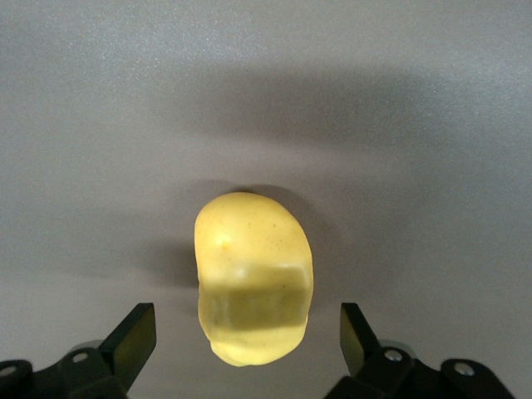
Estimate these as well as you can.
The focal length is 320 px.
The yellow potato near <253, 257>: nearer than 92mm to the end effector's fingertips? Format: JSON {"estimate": true}
